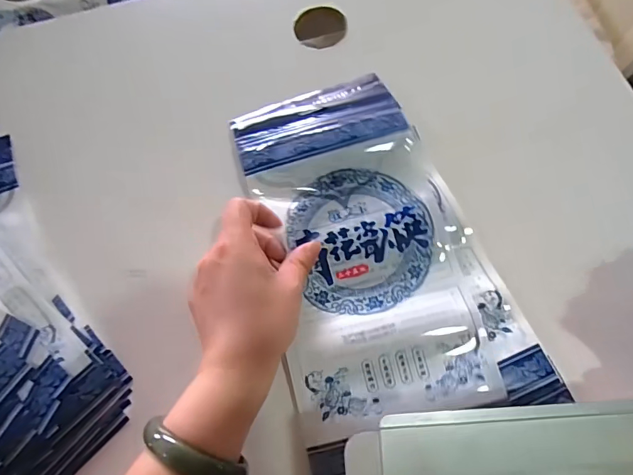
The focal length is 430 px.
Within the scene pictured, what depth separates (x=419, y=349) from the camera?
32.4 centimetres

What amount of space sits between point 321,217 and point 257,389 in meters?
0.154

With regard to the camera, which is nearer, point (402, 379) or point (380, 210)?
point (402, 379)

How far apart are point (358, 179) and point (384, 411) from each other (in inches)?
7.40

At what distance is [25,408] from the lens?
0.941 feet

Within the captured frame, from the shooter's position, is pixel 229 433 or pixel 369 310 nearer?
pixel 229 433

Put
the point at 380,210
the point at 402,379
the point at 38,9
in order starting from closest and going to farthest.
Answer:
the point at 402,379 → the point at 380,210 → the point at 38,9

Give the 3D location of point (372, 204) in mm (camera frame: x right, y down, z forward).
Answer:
(47, -28, 369)

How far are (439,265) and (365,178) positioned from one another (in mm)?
97

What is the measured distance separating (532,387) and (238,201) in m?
0.254

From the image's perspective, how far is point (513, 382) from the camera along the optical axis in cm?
31.6

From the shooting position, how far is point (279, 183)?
370 mm

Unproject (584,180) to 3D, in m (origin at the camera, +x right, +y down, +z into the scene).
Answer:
(0.241, -0.052, 0.388)

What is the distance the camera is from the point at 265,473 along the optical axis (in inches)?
12.28

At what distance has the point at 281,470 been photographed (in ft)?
1.023

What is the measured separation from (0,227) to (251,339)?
0.255m

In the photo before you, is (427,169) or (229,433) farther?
(427,169)

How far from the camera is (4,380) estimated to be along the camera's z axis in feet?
0.945

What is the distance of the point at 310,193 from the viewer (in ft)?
1.223

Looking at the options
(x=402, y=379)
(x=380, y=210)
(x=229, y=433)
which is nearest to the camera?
(x=229, y=433)

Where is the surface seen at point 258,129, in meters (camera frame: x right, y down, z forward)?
(-0.052, -0.097, 0.388)

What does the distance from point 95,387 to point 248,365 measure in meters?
0.138

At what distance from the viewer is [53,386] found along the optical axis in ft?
0.993
